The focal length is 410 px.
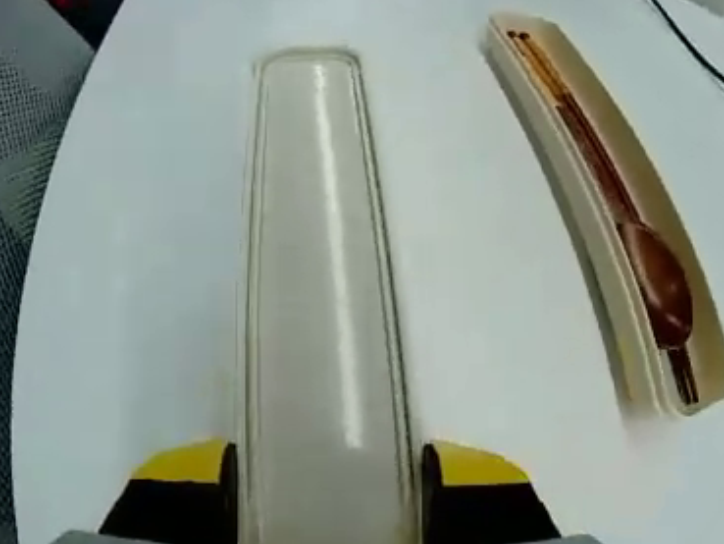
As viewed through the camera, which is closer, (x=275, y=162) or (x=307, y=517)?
(x=307, y=517)

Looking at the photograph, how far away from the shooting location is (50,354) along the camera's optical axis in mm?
126

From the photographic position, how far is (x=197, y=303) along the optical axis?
0.463ft

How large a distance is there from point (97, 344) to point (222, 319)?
51mm

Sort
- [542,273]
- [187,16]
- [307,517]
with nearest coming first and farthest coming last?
[307,517], [542,273], [187,16]

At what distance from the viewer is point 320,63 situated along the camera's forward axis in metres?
0.197

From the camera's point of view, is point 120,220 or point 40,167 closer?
point 120,220

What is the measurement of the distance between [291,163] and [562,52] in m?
0.184

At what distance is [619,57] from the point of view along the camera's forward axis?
0.818 ft

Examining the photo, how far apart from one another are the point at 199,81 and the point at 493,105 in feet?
0.521

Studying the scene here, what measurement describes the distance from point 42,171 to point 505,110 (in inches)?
10.17

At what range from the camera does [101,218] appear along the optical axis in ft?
0.505

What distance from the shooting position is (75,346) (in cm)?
12.9

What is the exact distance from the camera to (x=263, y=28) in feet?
0.731

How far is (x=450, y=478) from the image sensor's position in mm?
86

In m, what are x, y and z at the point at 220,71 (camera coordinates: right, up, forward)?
(-0.076, 0.111, 0.201)

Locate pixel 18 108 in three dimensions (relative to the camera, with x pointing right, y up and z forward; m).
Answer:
(-0.189, 0.091, 0.159)

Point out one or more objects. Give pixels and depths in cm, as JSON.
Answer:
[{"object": "cream case lid", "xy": [320, 295], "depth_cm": 14.1}, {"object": "white table", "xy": [163, 197], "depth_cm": 16.1}, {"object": "wooden spoon", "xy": [660, 285], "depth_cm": 13.8}]
